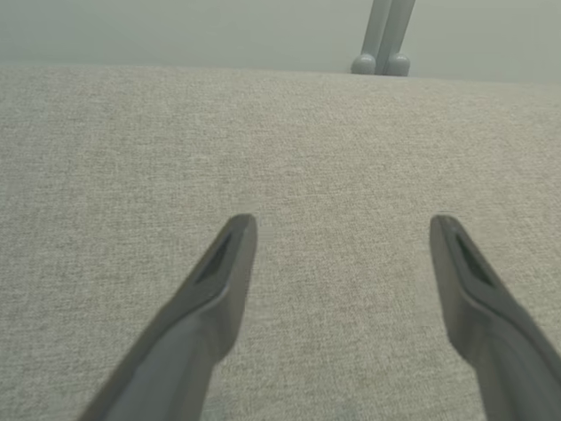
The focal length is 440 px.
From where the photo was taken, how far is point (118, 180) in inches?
9.08

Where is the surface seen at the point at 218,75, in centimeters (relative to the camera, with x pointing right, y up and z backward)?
(-4.7, 10.7, -34.6)

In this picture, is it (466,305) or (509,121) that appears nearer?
(466,305)

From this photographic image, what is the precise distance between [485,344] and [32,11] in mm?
653

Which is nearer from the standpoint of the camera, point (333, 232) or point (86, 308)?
point (86, 308)

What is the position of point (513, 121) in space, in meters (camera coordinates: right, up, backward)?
(0.189, 0.073, -0.329)

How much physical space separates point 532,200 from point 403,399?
0.161 metres

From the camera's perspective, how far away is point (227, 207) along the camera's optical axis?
0.732ft

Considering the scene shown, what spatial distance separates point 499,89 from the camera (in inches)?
15.43

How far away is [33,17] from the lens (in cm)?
56.4

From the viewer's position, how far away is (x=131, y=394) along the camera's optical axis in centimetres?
6.6

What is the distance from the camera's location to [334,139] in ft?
0.909

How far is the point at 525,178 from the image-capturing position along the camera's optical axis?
267 millimetres

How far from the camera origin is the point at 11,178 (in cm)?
22.7

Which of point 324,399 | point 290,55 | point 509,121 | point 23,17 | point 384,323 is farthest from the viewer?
point 290,55

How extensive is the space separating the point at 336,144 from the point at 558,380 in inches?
8.84

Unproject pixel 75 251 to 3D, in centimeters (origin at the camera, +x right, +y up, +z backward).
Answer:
(-8.8, -1.8, -19.7)

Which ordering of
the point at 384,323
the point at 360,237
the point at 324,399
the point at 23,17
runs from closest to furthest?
the point at 324,399 < the point at 384,323 < the point at 360,237 < the point at 23,17

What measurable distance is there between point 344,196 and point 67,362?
148 mm

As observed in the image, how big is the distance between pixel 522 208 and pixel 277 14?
483mm

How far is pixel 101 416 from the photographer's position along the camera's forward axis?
0.208 ft

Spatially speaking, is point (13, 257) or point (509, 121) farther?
point (509, 121)

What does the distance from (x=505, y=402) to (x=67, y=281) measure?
0.173 meters
